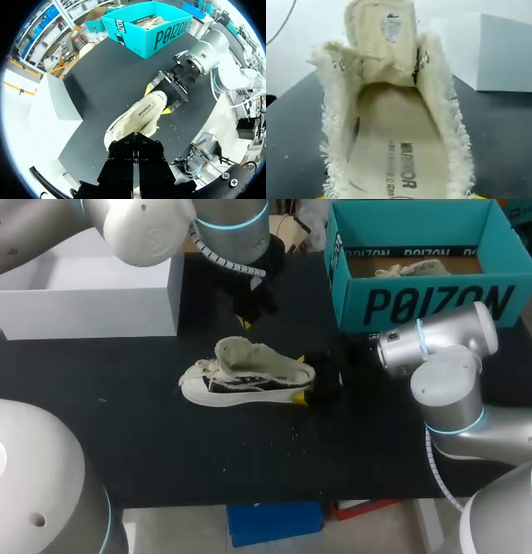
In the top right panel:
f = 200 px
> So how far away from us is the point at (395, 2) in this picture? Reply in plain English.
About 127 millimetres from the camera.
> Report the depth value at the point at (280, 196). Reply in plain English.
Approximately 120 millimetres.
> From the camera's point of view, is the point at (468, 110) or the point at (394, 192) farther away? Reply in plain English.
The point at (468, 110), by depth.
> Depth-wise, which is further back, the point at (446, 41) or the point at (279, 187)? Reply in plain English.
Probably the point at (446, 41).
